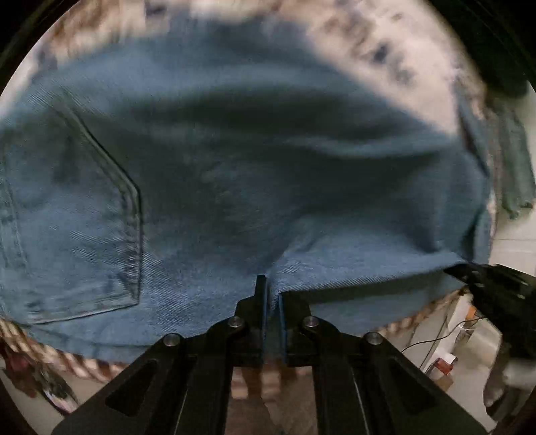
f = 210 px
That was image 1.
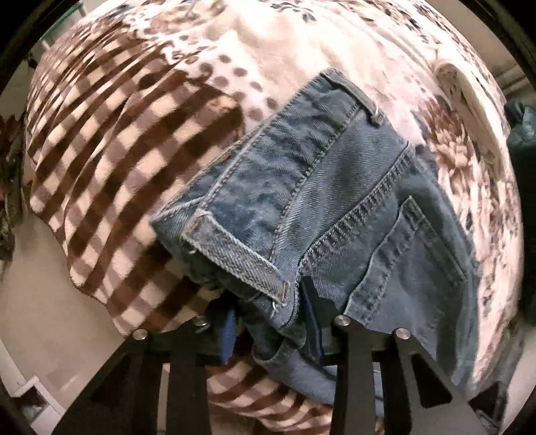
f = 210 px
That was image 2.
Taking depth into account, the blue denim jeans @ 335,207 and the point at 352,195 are 14 mm apart.
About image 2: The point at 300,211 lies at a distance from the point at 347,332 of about 66 mm.
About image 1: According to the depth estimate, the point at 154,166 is 112 mm from the camera.
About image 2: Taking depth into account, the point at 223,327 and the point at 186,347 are 18 mm apart.
